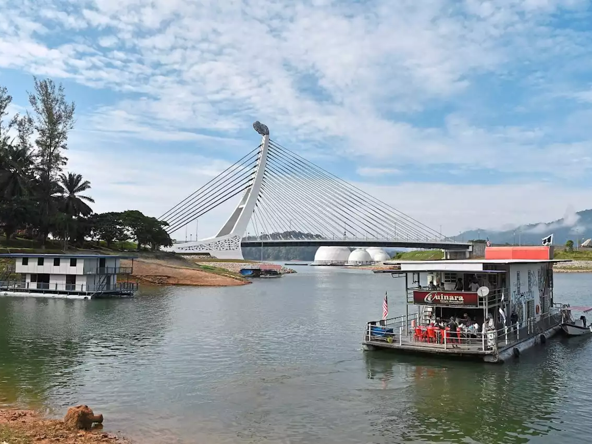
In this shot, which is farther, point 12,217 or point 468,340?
point 12,217

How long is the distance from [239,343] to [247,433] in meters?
16.3

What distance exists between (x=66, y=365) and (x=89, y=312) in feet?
76.0

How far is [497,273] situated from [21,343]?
2901 centimetres

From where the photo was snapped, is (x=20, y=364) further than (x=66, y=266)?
No

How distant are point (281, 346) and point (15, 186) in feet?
208

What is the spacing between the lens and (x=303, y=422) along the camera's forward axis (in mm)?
17560

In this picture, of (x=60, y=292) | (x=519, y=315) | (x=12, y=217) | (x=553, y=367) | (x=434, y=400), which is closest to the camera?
(x=434, y=400)

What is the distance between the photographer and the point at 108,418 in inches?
707

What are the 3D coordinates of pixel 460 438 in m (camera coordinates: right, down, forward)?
(5.31, 6.98, 16.14)

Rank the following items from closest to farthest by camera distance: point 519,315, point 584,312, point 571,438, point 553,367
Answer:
point 571,438 → point 553,367 → point 519,315 → point 584,312

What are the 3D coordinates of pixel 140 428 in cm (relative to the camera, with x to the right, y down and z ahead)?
(-519, 692, 1694)

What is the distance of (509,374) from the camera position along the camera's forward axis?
23712 mm

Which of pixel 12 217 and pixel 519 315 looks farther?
pixel 12 217

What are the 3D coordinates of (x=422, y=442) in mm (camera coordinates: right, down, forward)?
(3994, 6970, 15806)

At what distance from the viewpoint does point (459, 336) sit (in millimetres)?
27126

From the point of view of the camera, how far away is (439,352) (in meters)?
25.6

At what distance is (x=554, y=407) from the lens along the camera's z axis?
63.7 ft

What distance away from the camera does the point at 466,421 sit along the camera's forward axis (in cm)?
1768

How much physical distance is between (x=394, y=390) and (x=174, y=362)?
12.0 m

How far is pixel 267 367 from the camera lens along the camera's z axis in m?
25.9

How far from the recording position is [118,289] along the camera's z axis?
212 feet

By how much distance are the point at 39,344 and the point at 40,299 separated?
30.1m
